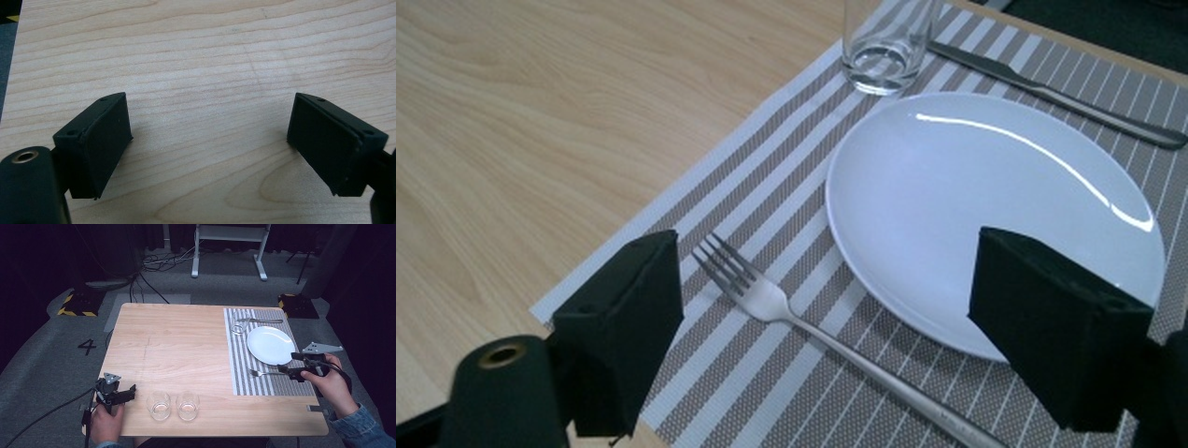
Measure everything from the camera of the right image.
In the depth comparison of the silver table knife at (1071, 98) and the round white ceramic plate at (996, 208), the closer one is the round white ceramic plate.
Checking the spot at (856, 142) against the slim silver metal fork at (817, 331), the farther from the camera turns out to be the spot at (856, 142).
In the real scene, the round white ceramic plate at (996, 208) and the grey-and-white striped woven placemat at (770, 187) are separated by 6.0 in, point to point.
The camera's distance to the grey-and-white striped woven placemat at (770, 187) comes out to 11.2 in.
